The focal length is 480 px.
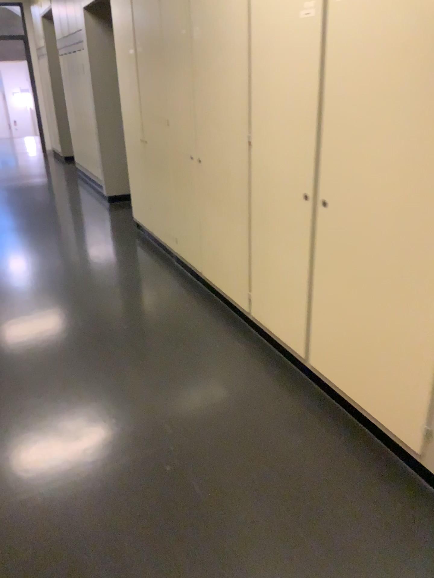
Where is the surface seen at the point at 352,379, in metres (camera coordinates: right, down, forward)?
(0.58, 0.41, 2.07)

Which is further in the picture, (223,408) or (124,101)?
(124,101)

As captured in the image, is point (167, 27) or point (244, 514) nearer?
point (244, 514)

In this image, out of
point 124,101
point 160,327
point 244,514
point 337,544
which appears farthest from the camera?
point 124,101

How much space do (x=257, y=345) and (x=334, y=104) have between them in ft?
4.75

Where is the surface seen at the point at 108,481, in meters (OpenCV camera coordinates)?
(-0.42, 0.78, 1.89)

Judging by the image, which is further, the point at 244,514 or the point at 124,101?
the point at 124,101

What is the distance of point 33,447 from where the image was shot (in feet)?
6.84

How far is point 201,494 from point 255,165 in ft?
5.13

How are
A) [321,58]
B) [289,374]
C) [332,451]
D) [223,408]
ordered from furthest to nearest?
[289,374] > [223,408] > [332,451] > [321,58]

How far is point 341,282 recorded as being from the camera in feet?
6.57

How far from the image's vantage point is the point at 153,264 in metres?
4.04

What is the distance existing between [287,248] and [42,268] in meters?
2.42

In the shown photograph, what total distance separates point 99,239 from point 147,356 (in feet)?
7.19

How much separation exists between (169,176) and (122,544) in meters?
2.69

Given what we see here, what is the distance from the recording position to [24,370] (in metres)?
2.64

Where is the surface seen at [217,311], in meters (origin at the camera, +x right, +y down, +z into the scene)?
(0.01, 0.19, 3.22)

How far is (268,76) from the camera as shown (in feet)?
7.20

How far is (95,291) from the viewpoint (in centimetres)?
356

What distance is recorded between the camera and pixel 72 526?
1.71 metres

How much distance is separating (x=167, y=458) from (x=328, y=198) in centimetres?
126

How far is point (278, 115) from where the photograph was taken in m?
2.19

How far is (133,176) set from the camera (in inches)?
183
